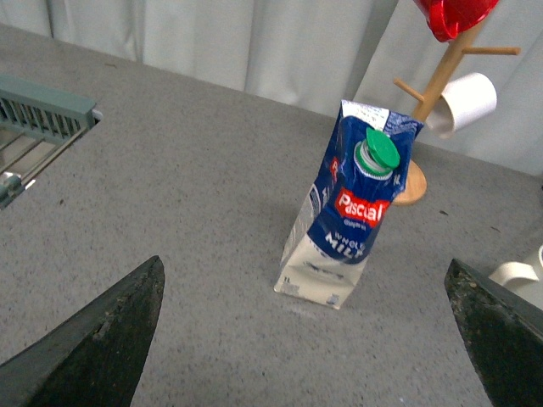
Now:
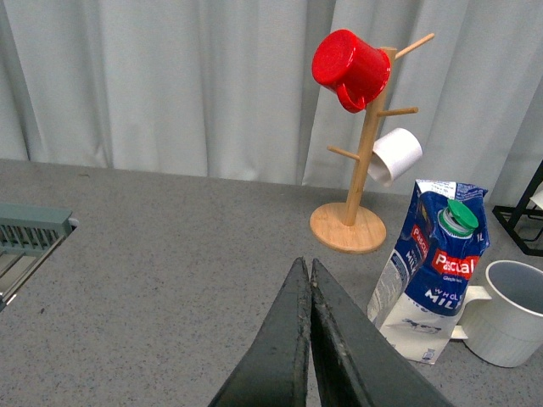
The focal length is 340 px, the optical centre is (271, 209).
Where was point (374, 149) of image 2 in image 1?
[443, 93]
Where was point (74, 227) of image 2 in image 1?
[97, 121]
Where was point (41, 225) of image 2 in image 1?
[62, 112]
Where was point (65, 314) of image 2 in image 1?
[84, 209]
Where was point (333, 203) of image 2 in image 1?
hidden
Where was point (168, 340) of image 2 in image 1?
[187, 255]
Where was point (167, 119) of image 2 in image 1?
[211, 15]
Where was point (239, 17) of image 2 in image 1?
out of view
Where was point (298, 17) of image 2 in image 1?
out of view
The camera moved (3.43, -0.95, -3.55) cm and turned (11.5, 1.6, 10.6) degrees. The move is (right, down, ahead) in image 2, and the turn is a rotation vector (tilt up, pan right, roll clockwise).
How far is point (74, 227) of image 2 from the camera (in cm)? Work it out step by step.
Same point in image 1: (97, 121)
Lens distortion: small
With the camera's turn undone = (97, 121) rotated by (-11.5, -1.6, -10.6) degrees = (82, 224)
Parallax in x = 82 - 74 = 8 px, too small to triangulate
Depth: about 57.5 cm
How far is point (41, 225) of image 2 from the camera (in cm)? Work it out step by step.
Same point in image 1: (62, 112)
Lens distortion: small
With the camera's turn undone = (62, 112) rotated by (-11.5, -1.6, -10.6) degrees = (46, 221)
Parallax in x = 46 - 41 = 5 px, too small to triangulate
Depth: about 55.8 cm
